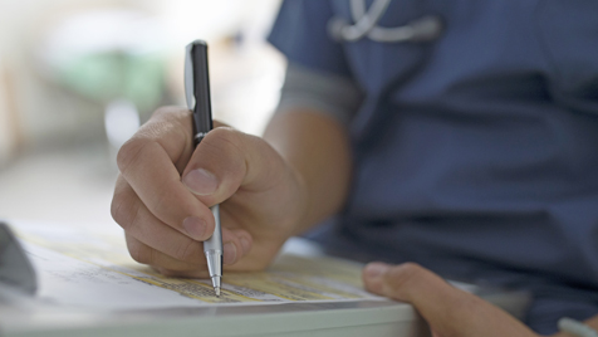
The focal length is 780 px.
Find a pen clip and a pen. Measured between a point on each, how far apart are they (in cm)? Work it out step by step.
Pen clip: at (189, 77), depth ≈ 43.4 cm
Pen: at (200, 131), depth ≈ 42.2 cm
Gap across the image ≈ 3.2 cm
Depth gap = 43.4 − 42.2 = 1.2 cm
Straight-line distance = √(gap across the image² + depth gap²) = √(3.2² + 1.2²) = 3.4 cm
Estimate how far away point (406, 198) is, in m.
0.581
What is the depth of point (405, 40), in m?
0.577
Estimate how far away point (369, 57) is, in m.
0.600
